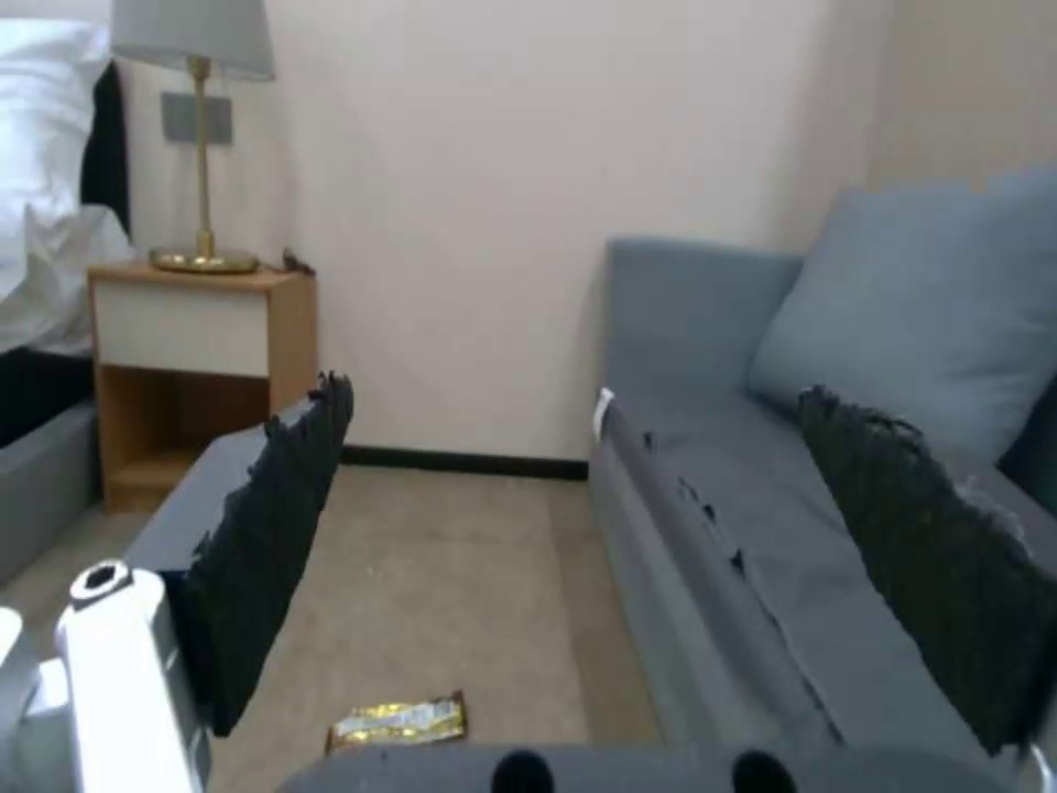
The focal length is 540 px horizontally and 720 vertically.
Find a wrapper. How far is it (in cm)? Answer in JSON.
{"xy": [396, 720], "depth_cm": 84.5}
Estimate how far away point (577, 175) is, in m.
1.535
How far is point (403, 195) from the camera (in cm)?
151.9
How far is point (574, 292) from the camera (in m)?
1.595
